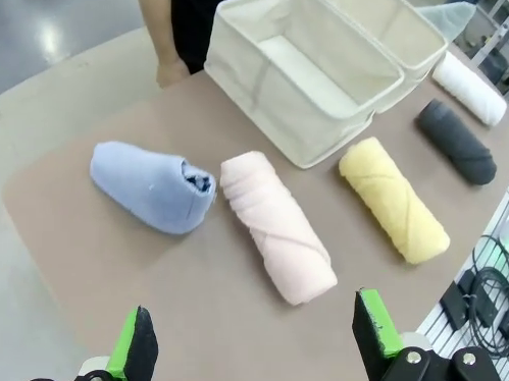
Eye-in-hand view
With respect to the pink roll @ x=298, y=260, is the light blue towel @ x=164, y=191 on the right or the left as seen in the photo?

Left.

Which way in the image, up or down, should the robot move the pink roll @ x=298, y=260 to put it at the light blue towel @ x=164, y=191?

Up.

Is the pink roll @ x=298, y=260 small enough across to fit between gripper fingers set to 5 cm?

No.

